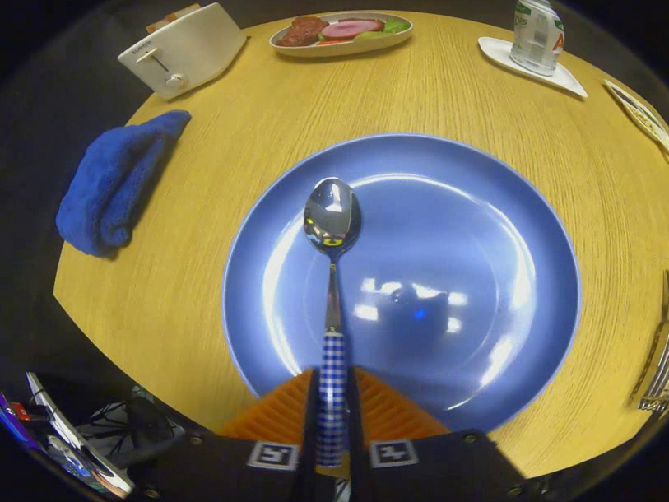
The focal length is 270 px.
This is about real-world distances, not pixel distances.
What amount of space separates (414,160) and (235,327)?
0.522ft

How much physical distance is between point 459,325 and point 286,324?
0.10 meters

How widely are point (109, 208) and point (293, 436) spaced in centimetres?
27.6

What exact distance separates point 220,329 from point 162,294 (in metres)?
0.07

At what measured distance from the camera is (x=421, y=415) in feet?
0.28

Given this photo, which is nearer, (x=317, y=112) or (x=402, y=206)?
(x=402, y=206)

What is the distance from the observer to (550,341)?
10.5cm

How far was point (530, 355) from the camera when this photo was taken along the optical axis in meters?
0.11

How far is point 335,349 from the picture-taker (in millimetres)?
136

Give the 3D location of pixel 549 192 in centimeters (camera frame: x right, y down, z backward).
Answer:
(15.7, -5.3, -14.7)

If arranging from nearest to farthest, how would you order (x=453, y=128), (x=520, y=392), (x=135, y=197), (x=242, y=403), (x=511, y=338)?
(x=520, y=392) < (x=511, y=338) < (x=242, y=403) < (x=453, y=128) < (x=135, y=197)

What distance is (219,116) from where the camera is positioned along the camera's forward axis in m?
0.25

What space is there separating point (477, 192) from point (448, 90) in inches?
5.56

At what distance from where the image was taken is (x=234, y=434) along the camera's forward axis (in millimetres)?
71

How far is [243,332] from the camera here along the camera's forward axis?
0.14m

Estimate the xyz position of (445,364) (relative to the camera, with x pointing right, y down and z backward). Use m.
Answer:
(0.062, 0.072, -0.128)

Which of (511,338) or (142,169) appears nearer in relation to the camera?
(511,338)

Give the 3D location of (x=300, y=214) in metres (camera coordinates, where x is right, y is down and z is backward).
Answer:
(-0.021, -0.027, -0.168)

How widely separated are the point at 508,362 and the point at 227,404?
190 mm

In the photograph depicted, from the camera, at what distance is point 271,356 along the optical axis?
0.480 ft

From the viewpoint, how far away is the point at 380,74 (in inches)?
8.56

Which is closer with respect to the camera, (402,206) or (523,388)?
(523,388)

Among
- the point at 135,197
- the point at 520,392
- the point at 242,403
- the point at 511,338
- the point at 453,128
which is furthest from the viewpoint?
the point at 135,197
